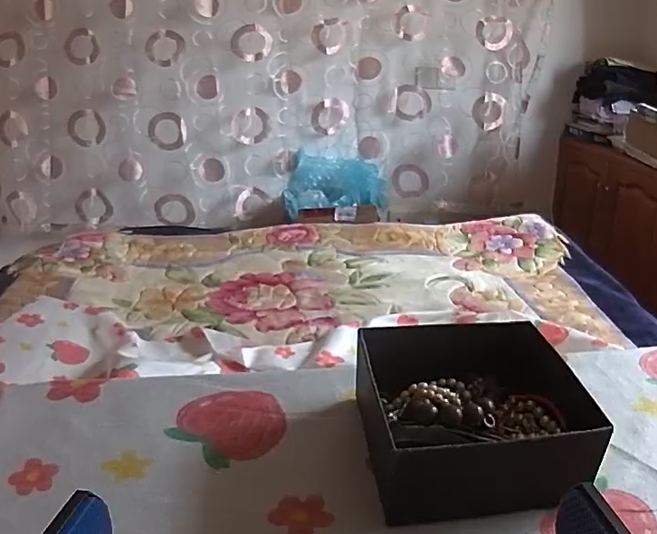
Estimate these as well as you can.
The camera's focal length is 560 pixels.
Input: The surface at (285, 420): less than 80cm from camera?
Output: Yes.
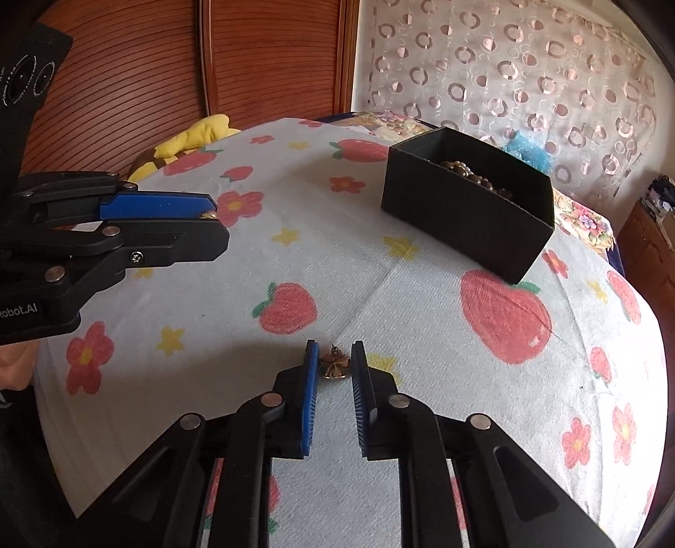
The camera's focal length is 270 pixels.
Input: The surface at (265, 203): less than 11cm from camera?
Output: No.
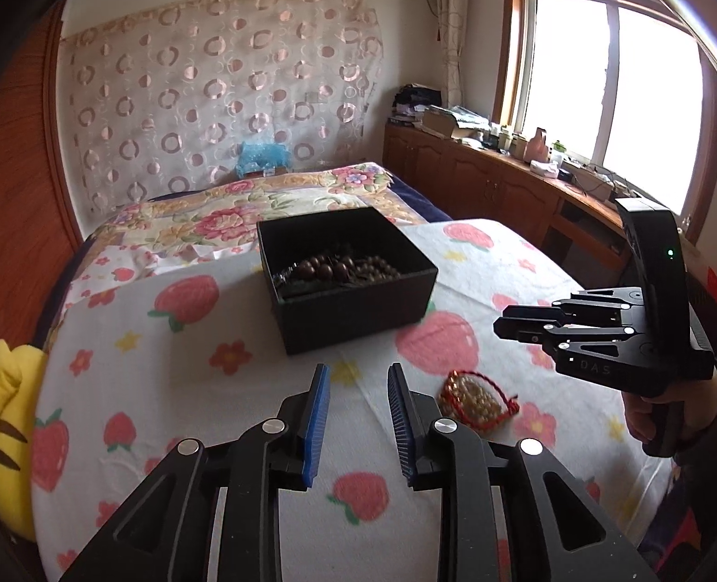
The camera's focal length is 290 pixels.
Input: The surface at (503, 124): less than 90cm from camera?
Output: No.
